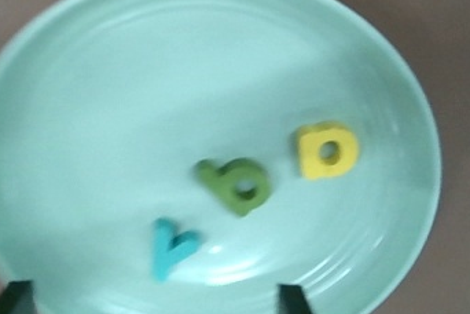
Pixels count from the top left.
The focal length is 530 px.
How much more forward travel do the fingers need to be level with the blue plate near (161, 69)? approx. 6.7 cm
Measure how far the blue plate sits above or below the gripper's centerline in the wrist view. 7.0 cm up
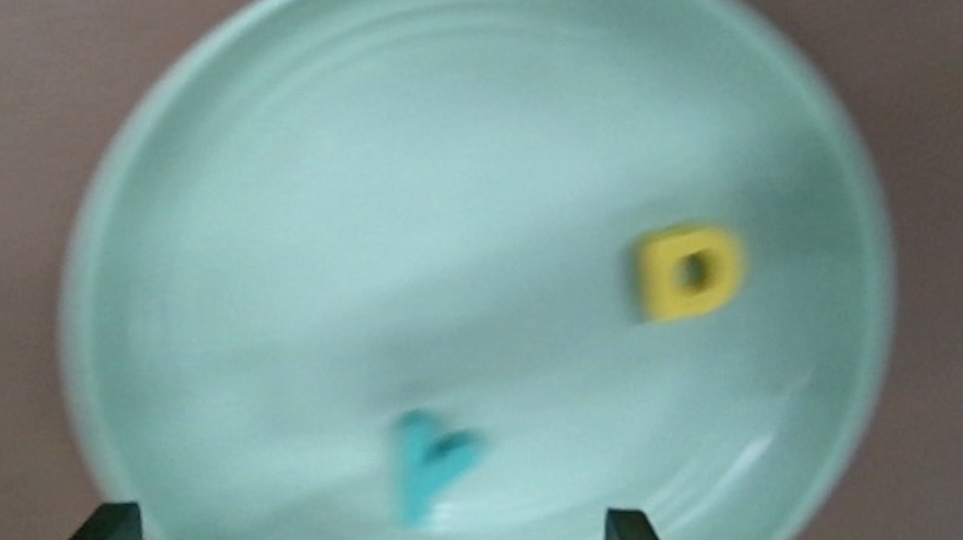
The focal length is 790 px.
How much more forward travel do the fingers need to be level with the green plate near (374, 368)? approx. 5.2 cm
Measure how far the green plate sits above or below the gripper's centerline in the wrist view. 1.9 cm up
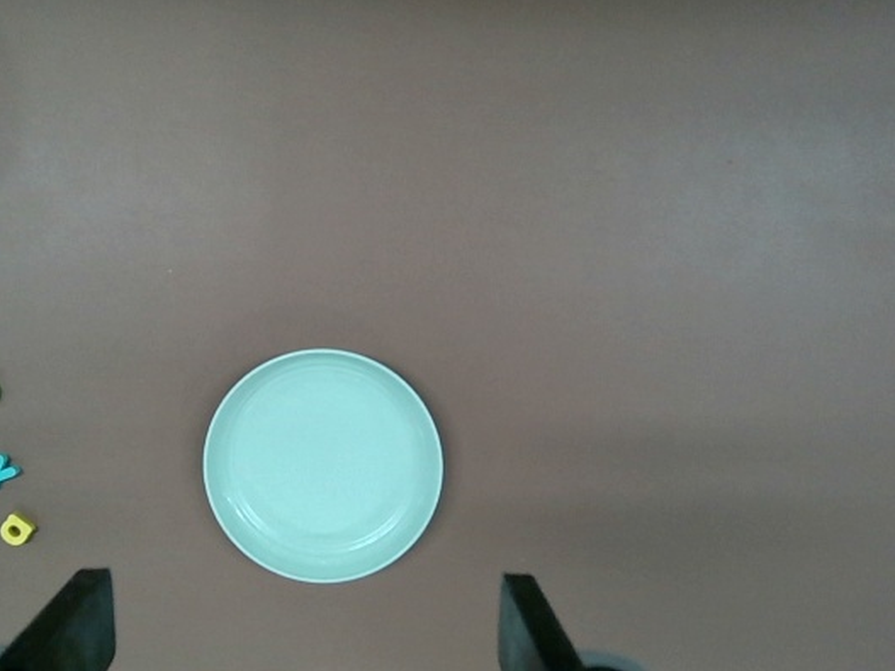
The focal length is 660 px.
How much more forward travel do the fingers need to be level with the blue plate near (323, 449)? approx. 39.1 cm
